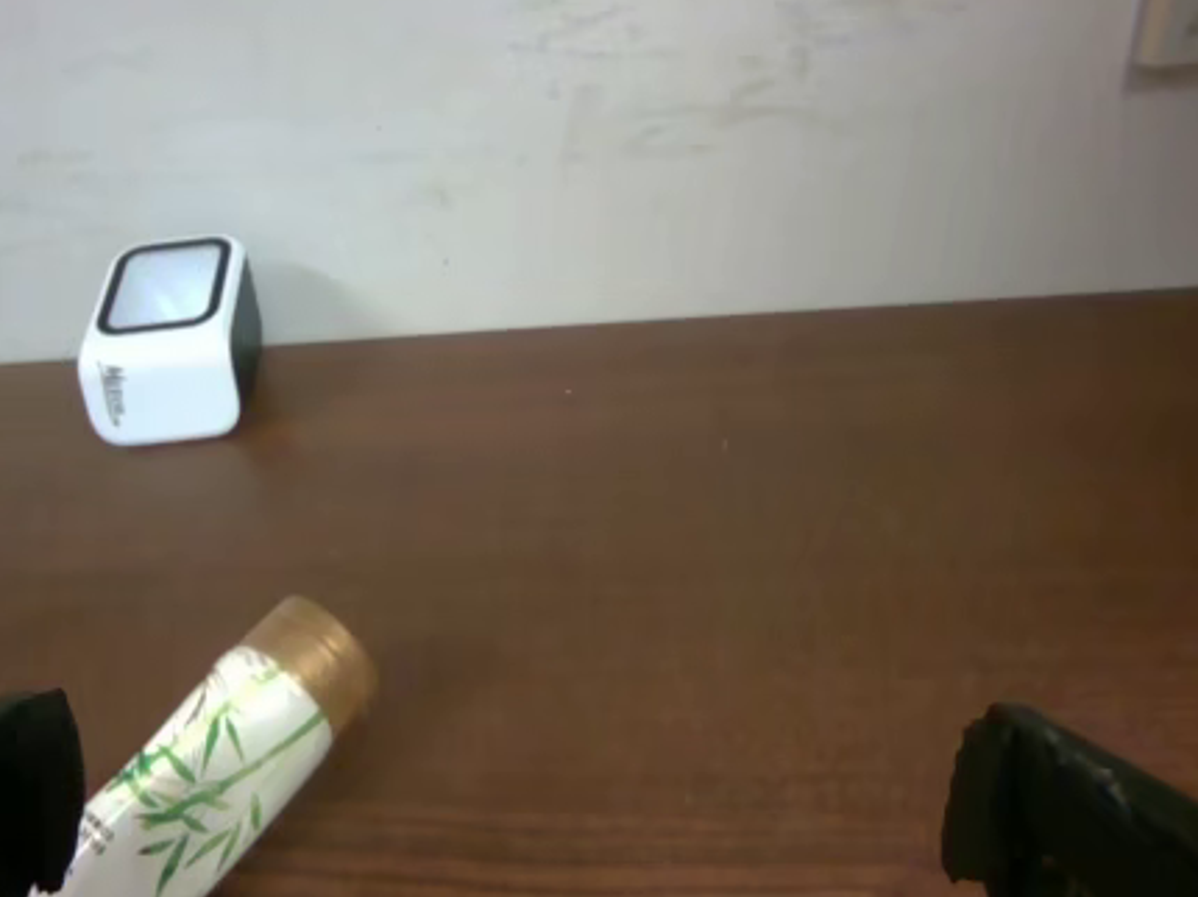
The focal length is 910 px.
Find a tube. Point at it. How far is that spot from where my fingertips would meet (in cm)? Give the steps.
Where the fingertips would meet: at (497, 753), depth ~ 9.5 cm
Tube: at (207, 784), depth ~ 26.7 cm
Ahead = object depth - fingertip depth = 26.7 - 9.5 = 17.2 cm
Right of the fingertips ~ -8.6 cm
Down from the fingertips ~ 7.3 cm
Straight-line distance = sqrt(ahead**2 + right**2 + down**2) = sqrt(17.2**2 + (-8.6)**2 + 7.3**2) = 20.6 cm
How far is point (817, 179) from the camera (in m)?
0.576
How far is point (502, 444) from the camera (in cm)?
49.9
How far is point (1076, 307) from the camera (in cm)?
57.9
